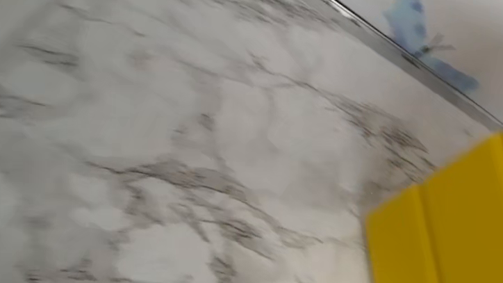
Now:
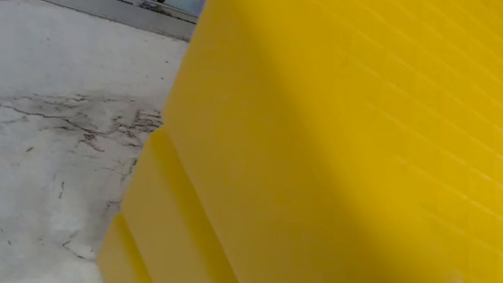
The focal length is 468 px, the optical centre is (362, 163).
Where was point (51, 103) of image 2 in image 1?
[350, 105]
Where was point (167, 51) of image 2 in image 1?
[417, 90]
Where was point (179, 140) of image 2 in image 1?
out of view
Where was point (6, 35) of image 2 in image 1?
[333, 53]
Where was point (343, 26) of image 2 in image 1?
out of view
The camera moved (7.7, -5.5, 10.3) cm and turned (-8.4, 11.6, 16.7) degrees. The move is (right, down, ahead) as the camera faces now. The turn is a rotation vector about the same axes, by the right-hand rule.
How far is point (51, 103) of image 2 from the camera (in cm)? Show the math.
In image 1: (350, 105)
Lens distortion: small
Without the rotation = (350, 105) rotated by (8.4, -11.6, -16.7) degrees = (225, 52)
Shift in x = 225 − 51 = 174 px
Pixels from centre = 225 − 362 = -137 px
Depth = (focal length × move right − pixels from centre × move ahead) / shift = (468 × 7.7 − (-137) × 10.3) / 174 = (3603.6 − (-1411.1)) / 174 = 5014.7 / 174 = 28.8 cm
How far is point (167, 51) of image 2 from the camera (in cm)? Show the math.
In image 1: (417, 90)
Lens distortion: small, but non-square pixels can throw off triangulation
Estimated depth ≈ 34.9 cm
